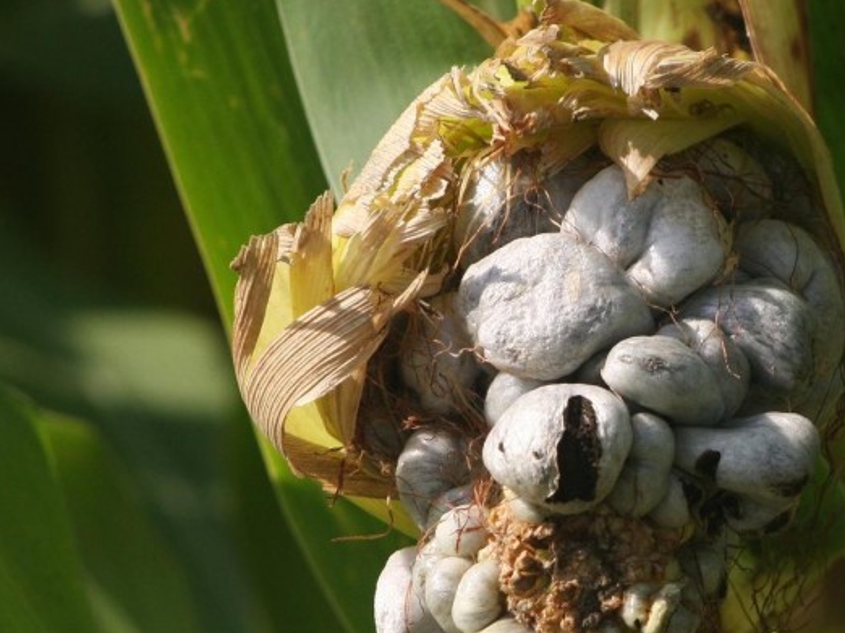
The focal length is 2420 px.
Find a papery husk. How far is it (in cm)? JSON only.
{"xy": [418, 204], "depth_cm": 53.1}
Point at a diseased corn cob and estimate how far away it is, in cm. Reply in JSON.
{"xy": [559, 361], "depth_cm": 50.0}
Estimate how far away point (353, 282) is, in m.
0.529
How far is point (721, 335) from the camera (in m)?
0.506
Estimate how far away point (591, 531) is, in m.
0.500
